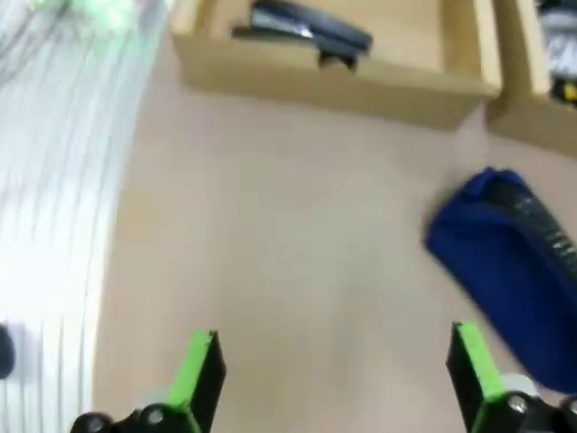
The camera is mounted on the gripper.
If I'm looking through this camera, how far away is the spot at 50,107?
477 mm.
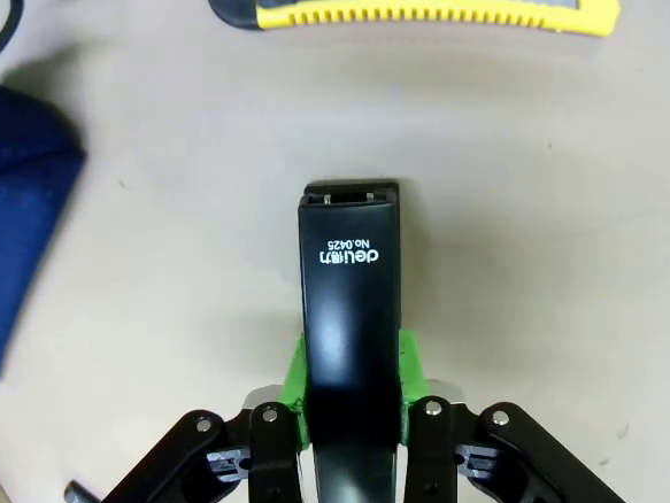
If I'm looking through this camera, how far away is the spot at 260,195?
153 mm.
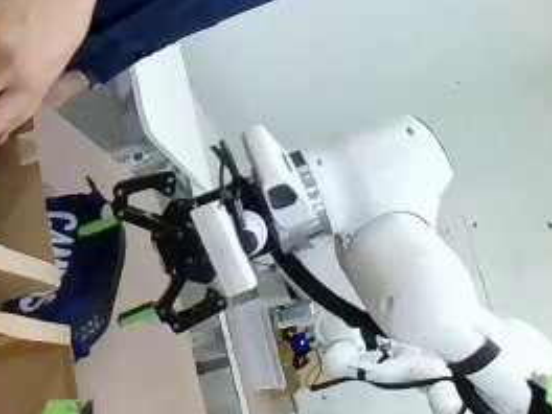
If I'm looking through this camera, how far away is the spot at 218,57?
3305 mm.
